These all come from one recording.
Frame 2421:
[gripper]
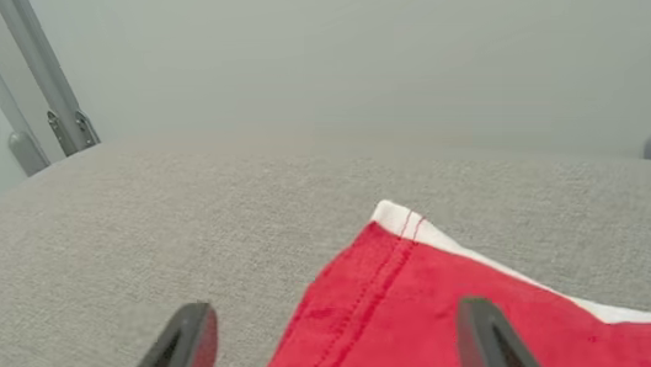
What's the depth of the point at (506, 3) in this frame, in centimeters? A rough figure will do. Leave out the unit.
65
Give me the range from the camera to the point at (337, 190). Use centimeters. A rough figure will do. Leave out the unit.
38
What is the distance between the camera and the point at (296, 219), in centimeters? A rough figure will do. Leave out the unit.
36
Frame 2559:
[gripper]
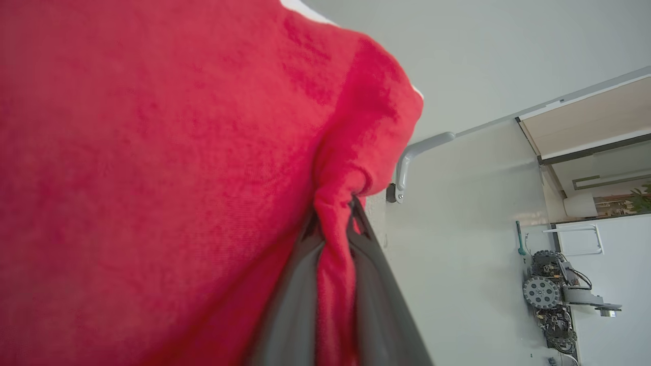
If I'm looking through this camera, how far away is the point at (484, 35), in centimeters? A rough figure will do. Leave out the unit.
48
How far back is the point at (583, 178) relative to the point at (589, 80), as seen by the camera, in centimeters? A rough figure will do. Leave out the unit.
279
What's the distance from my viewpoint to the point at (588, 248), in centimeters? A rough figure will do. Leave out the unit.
236
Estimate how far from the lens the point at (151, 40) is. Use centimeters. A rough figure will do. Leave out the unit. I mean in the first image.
97
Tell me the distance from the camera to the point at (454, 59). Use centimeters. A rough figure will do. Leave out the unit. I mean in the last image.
54
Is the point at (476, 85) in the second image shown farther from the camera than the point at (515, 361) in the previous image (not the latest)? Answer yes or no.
yes
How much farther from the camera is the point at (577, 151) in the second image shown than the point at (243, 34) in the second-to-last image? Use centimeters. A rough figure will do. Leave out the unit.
214
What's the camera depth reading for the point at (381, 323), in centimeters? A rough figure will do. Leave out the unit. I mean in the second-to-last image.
18
